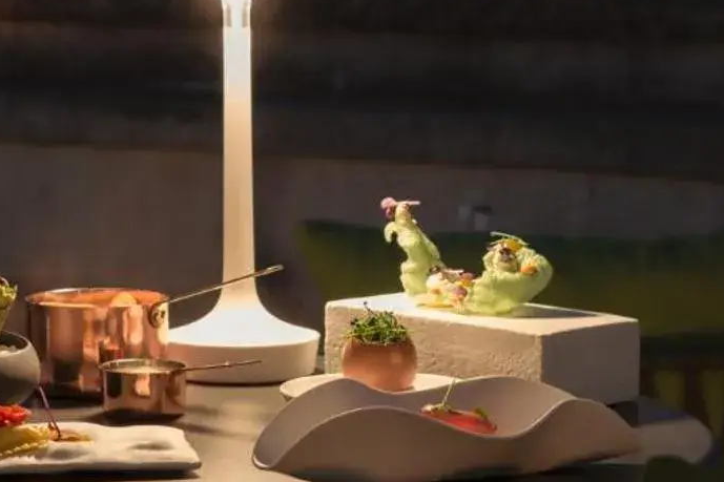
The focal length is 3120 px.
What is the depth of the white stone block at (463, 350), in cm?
362.5
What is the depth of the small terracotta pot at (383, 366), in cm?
356.8
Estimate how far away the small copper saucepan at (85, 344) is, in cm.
379.5
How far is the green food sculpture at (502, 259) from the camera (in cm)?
370.9
